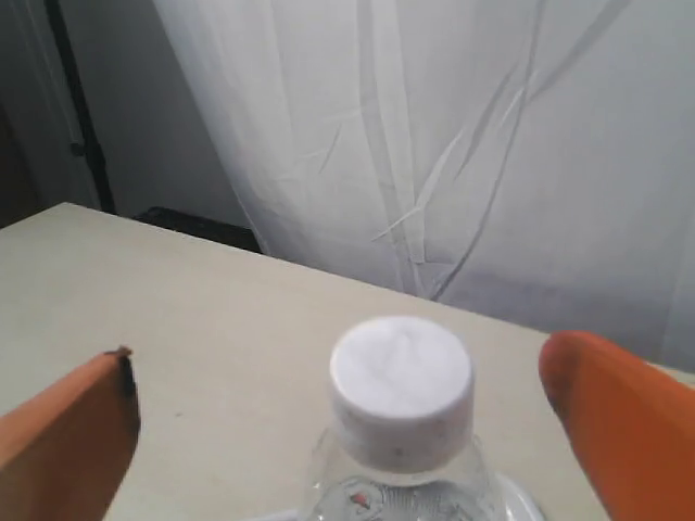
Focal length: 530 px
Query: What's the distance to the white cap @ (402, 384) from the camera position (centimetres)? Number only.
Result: 13
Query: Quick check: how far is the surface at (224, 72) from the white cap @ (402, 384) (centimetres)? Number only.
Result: 60
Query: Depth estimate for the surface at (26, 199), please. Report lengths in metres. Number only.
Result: 1.37
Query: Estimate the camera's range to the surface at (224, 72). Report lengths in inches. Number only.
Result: 26
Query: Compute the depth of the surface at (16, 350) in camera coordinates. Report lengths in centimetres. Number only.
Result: 53
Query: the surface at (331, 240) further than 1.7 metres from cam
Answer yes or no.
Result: no
